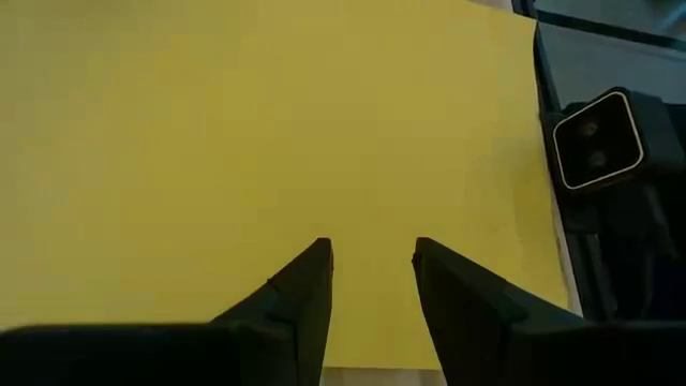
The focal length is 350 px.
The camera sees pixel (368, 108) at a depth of 20 centimetres.
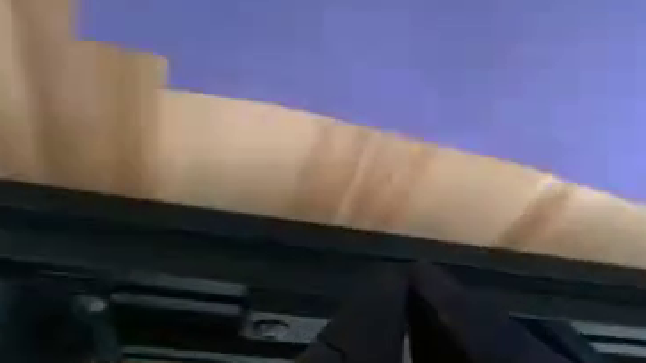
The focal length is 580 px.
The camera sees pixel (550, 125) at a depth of 12 centimetres.
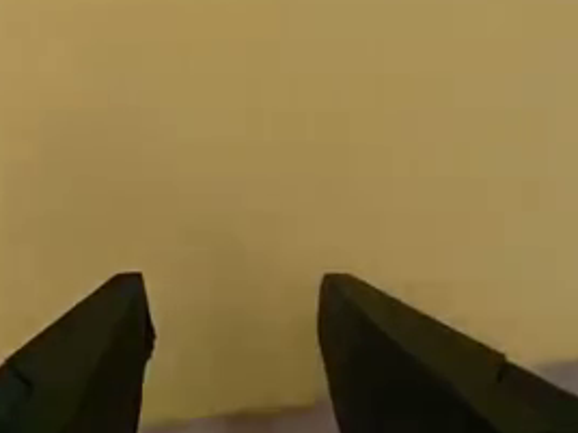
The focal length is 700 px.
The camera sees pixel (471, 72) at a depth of 13 centimetres.
